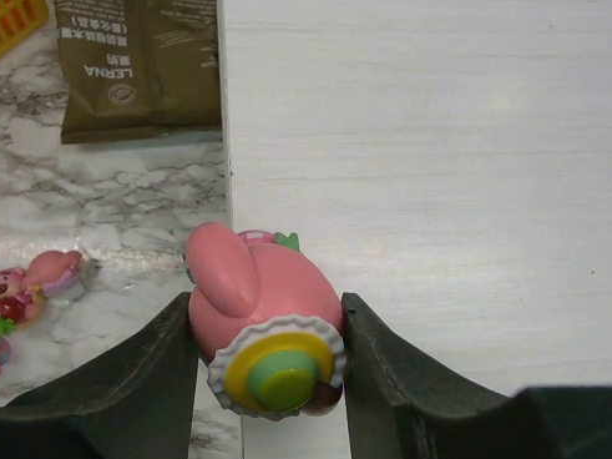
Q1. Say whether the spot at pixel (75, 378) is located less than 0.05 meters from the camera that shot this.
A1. no

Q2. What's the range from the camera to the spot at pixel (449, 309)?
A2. 193 millimeters

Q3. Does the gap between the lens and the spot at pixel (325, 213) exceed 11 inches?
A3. no

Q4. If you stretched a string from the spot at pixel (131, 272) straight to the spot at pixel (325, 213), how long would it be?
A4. 377 millimeters

